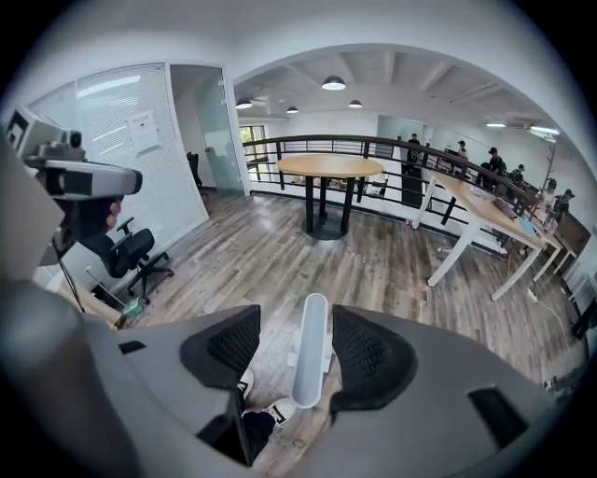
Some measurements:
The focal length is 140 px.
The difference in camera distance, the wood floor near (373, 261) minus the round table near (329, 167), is 22.1 cm.
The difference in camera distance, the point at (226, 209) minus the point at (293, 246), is 81.0 cm.
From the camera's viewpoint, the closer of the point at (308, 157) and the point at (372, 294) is the point at (372, 294).
